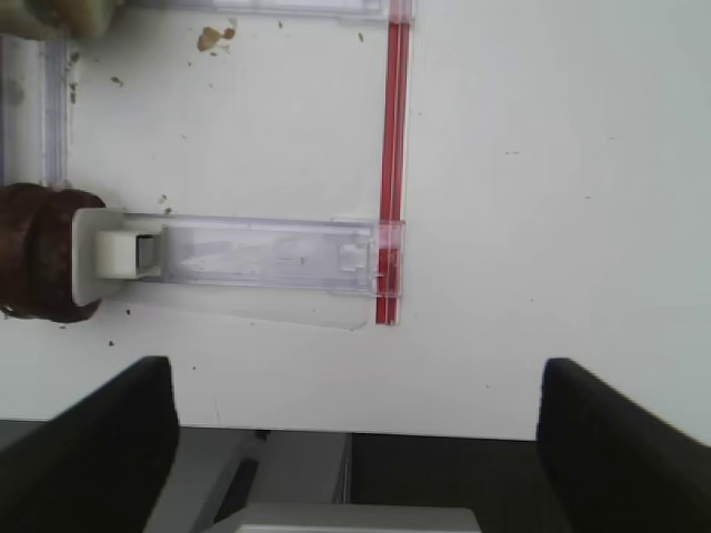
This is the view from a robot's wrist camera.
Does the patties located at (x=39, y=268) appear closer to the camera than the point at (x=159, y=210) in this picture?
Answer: yes
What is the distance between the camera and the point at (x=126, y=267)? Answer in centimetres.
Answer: roughly 23.0 centimetres
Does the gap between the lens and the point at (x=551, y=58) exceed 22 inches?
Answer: no
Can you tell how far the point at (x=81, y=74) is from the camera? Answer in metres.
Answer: roughly 0.264 metres
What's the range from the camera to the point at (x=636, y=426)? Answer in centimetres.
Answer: roughly 8.7 centimetres
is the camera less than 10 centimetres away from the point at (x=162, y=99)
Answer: no
